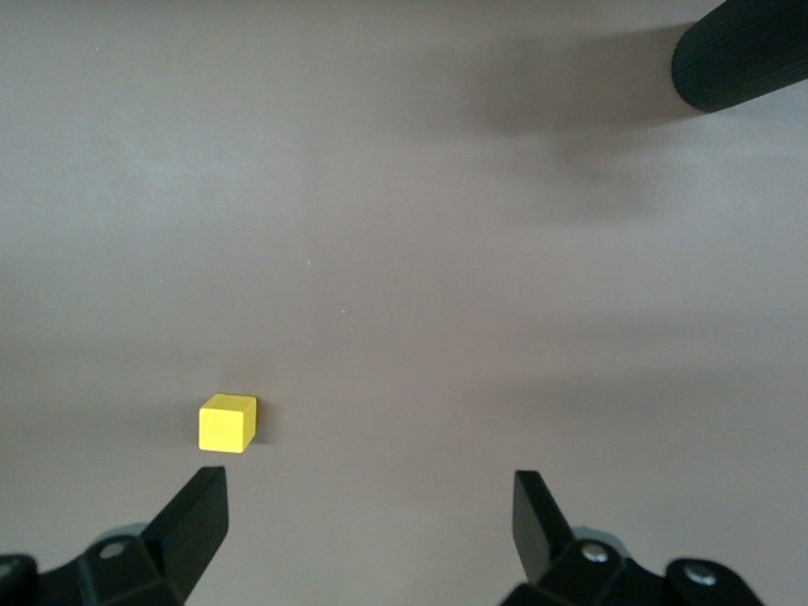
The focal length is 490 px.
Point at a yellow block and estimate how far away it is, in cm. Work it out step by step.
Position in the image: (225, 415)
Endpoints: (227, 394), (227, 451)
Size in the image = 451 − 394 = 57 px
Real size ≈ 6.6 cm
Distance from the camera = focal length × real size / size in the image = 490 × 6.6 / 57 = 56.7 cm
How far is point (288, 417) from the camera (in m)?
0.58
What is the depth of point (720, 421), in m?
0.58
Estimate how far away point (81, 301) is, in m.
0.56
